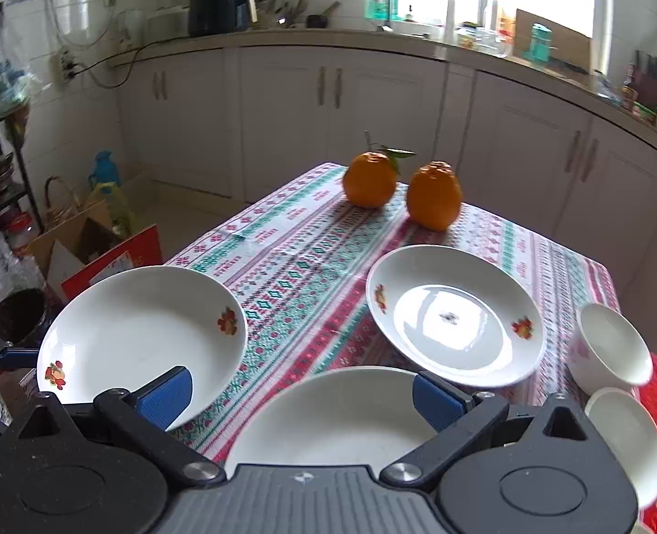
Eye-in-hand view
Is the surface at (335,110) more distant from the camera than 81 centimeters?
Yes

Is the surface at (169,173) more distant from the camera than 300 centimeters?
No

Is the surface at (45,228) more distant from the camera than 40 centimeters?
Yes

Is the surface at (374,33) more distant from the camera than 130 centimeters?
No

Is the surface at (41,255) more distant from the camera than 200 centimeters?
No

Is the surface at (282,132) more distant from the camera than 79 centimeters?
Yes

